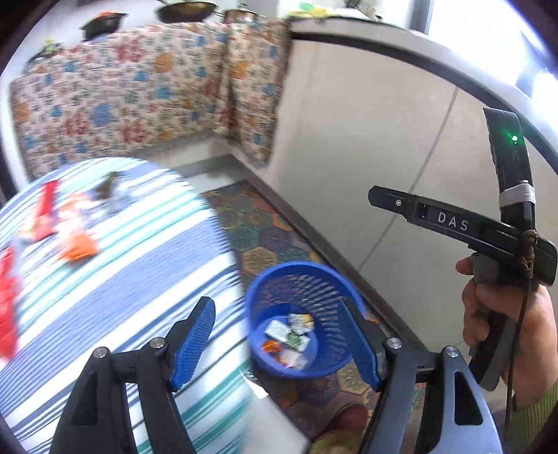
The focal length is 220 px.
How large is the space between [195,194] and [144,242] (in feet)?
0.320

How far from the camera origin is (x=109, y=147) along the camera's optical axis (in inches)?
23.92

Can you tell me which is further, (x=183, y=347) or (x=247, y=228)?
(x=247, y=228)

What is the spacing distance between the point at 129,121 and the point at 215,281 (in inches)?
33.13

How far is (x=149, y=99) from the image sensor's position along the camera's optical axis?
591 millimetres

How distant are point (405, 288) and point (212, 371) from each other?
605 millimetres

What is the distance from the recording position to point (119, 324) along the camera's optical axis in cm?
13.5

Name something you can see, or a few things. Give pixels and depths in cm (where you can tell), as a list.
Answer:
- blue mesh basket [304,267]
- crushed orange can [271,345]: 54.1 cm
- orange wrapper [78,244]
- blue striped cloth [121,273]: 16.6 cm
- white cabinet wall [366,139]: 48.0 cm

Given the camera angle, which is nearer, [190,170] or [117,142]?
[117,142]

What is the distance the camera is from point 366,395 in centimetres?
49.0

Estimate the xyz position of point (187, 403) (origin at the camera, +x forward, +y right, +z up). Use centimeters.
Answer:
(11.0, -6.2, -11.4)

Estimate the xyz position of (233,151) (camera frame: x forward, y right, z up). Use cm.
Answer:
(103.9, -22.0, 47.3)

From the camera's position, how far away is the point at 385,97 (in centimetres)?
37.7

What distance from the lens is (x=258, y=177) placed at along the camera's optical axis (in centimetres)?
99.6

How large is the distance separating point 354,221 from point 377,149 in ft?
0.774

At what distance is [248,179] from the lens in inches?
43.36

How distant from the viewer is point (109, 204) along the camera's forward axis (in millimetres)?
220

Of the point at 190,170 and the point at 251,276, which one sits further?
the point at 190,170
